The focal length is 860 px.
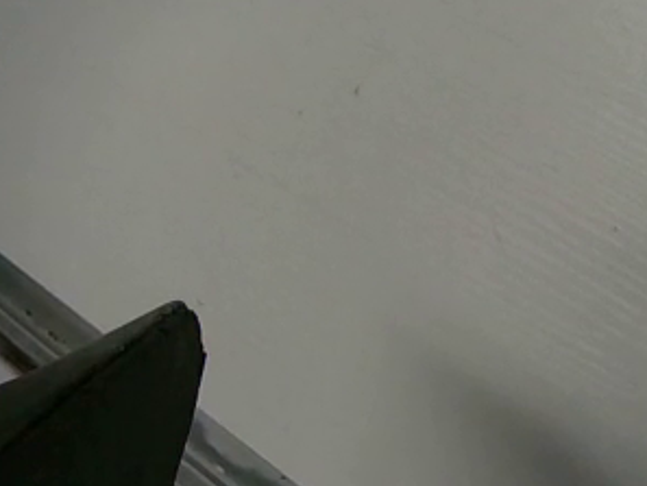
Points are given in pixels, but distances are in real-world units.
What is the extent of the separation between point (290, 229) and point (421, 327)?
0.194 ft

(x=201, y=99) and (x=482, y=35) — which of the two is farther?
(x=201, y=99)

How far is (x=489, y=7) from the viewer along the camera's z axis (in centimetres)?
25.0

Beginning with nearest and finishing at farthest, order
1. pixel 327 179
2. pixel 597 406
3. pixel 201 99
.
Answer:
pixel 597 406, pixel 327 179, pixel 201 99

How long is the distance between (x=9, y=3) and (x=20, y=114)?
0.05 meters

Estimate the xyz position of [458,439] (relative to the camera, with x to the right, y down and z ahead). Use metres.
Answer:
(0.043, 0.062, 0.267)

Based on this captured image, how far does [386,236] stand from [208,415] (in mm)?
106

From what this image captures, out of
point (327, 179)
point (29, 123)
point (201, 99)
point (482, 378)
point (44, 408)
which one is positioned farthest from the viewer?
point (29, 123)

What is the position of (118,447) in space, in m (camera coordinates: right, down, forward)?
(-0.027, 0.027, 0.119)

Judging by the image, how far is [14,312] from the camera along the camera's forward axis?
0.40 metres

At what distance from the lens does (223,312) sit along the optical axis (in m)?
0.32

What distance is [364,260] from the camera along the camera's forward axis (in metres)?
0.28

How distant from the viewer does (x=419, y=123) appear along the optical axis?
26.7cm

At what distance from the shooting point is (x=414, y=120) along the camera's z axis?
0.878 feet

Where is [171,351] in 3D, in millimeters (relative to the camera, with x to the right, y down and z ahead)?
(-23, 17, 139)

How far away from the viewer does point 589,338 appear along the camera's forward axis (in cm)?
23.9

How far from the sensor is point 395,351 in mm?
279

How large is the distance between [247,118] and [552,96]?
11.4cm

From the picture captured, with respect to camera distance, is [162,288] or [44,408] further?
[162,288]

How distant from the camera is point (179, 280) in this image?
33.2 centimetres

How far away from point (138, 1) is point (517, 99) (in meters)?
0.16

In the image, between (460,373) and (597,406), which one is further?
(460,373)

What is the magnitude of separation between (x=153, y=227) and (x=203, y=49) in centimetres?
7.1
